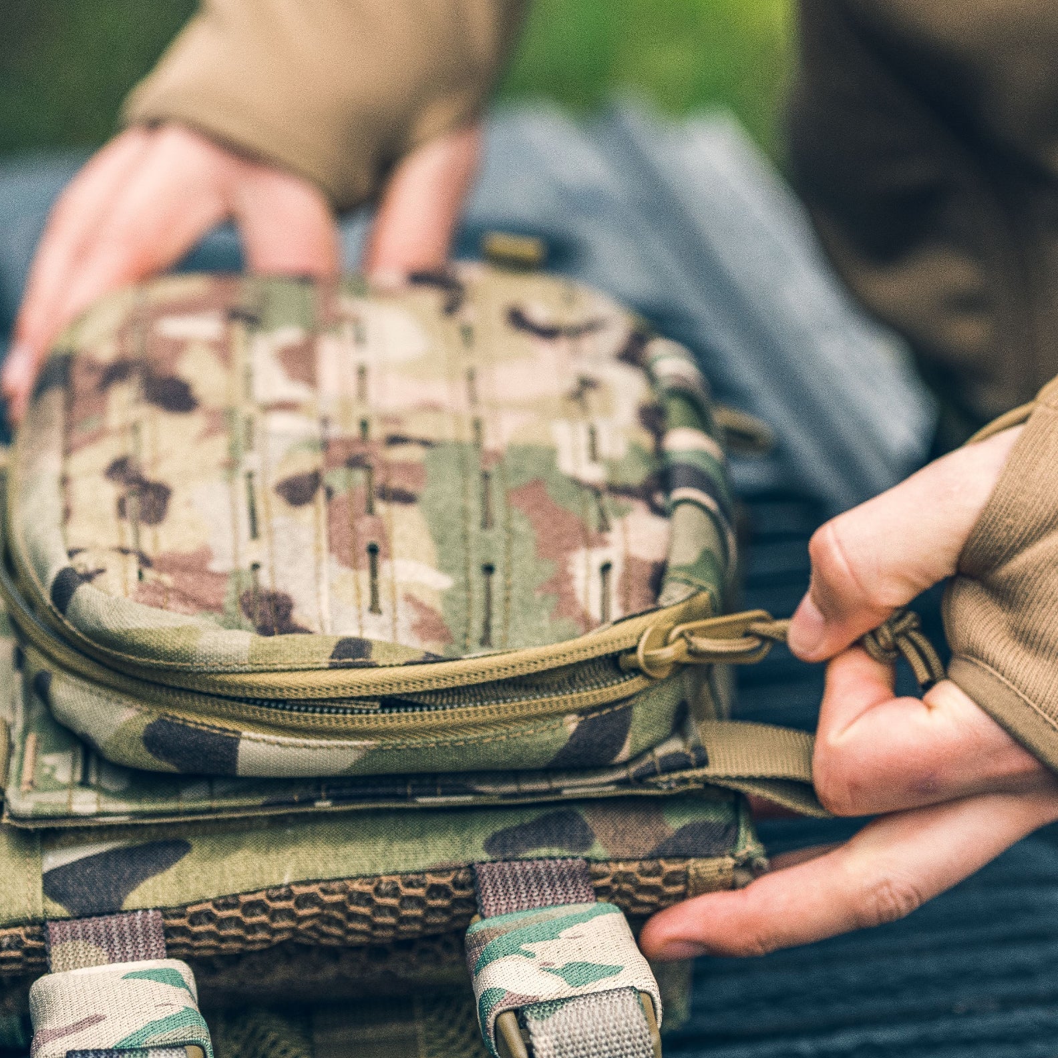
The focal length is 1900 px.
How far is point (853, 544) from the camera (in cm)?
40.1
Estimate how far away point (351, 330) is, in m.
0.486
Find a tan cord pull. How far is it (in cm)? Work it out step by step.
Location: (770, 632)
Edge pixels: (628, 654), (932, 644)
Apparent size = √((932 − 628)² + (654 − 644)²) = 304 px
Actual size ≈ 6.7 cm
Distance = focal length × actual size ÷ apparent size = 1900 × 6.7 ÷ 304 = 41.9 cm
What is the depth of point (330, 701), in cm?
40.2
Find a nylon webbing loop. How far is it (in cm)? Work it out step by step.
Location: (104, 940)
Edge pixels: (48, 947), (163, 932)
Apparent size = √((163 − 48)² + (947 − 932)²) = 116 px
Actual size ≈ 2.5 cm
Distance = focal length × actual size ÷ apparent size = 1900 × 2.5 ÷ 116 = 40.9 cm
